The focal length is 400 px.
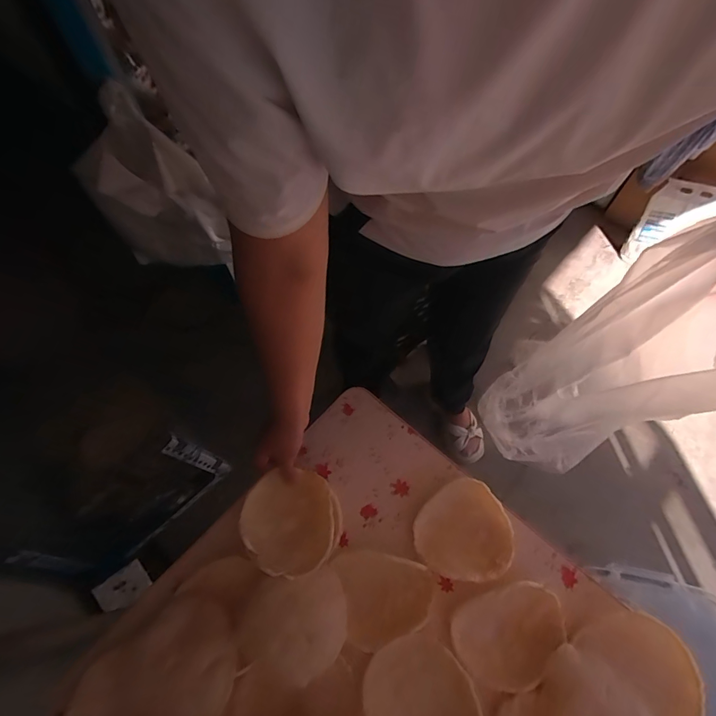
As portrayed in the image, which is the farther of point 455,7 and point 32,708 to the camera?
point 32,708

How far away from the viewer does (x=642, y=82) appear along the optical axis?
218mm

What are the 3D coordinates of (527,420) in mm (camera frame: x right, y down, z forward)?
(214, 79, 503)

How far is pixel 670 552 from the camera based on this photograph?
1004mm

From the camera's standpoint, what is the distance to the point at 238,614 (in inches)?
19.52

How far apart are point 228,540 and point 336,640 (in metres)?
0.192

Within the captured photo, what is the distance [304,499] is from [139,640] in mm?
257

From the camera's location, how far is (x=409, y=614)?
20.12 inches

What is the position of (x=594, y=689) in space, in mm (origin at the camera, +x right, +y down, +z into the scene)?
(271, 381, 457)

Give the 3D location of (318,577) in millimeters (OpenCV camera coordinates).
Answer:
(-50, 279, 507)

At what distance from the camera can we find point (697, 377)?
372 mm

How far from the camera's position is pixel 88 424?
3.601ft

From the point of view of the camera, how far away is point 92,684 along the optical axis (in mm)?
473

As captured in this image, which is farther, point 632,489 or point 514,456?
point 632,489

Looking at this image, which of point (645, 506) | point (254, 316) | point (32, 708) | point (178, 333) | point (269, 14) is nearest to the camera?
point (269, 14)

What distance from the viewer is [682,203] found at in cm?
126.5

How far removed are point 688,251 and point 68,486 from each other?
1363mm

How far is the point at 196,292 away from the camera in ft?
4.489

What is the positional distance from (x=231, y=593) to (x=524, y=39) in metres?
0.605

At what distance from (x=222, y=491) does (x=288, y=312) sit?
33.39 inches

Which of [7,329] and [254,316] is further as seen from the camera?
[7,329]

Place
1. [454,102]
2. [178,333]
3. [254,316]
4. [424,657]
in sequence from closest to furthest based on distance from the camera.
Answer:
[454,102] → [254,316] → [424,657] → [178,333]

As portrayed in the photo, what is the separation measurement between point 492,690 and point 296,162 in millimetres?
609
